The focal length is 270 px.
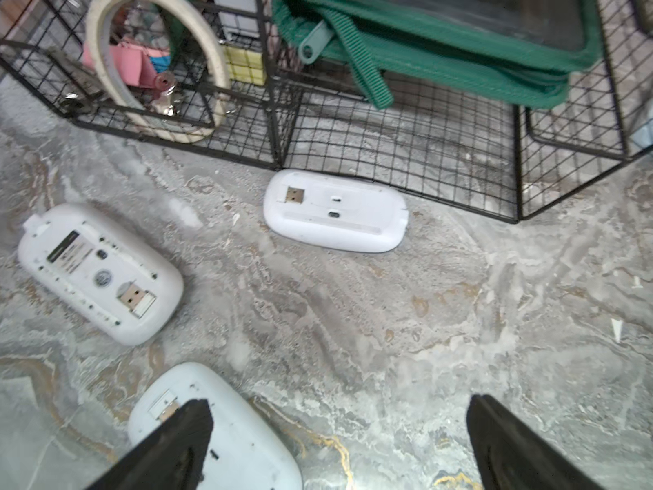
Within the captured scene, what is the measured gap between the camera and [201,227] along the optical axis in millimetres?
219

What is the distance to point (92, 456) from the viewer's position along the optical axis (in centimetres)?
17.3

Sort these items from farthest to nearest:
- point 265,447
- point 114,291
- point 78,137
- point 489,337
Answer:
point 78,137 > point 489,337 > point 114,291 > point 265,447

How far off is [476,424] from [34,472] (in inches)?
9.81

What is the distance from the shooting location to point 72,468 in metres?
0.171

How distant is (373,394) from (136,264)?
0.583 ft

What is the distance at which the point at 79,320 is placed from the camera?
196 millimetres

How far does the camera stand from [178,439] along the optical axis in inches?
2.91

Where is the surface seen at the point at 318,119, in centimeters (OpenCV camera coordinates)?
(-0.6, -10.5, 24.8)

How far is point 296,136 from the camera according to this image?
248 mm

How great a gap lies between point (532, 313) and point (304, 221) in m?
0.194

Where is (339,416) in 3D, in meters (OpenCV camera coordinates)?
(0.010, 0.109, 0.184)

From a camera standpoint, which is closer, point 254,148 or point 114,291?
point 114,291

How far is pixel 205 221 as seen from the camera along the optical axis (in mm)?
221

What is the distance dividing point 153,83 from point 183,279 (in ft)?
0.497

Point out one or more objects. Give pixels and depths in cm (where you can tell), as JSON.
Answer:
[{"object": "upturned mouse", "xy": [226, 441], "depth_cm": 15.7}, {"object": "wire-grid basket", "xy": [378, 139]}]

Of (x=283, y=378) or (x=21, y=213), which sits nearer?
(x=283, y=378)

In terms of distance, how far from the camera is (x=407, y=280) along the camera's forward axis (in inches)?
8.42
